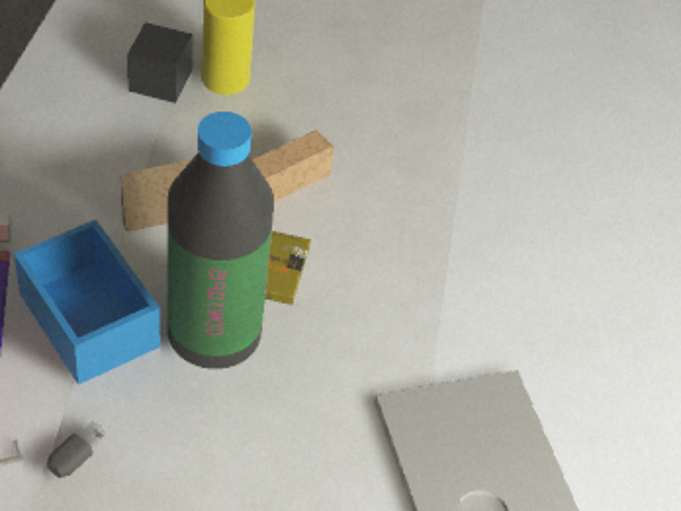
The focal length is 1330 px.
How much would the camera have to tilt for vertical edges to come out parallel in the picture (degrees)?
50 degrees

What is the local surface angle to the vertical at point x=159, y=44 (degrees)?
90 degrees

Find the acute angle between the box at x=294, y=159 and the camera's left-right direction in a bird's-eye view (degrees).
37 degrees

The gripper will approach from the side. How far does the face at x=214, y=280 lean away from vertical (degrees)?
0 degrees

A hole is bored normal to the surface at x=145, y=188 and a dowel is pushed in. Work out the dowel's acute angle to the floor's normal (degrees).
78 degrees

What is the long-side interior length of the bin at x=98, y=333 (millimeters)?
77 millimeters

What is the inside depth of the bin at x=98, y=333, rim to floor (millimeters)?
38 millimeters

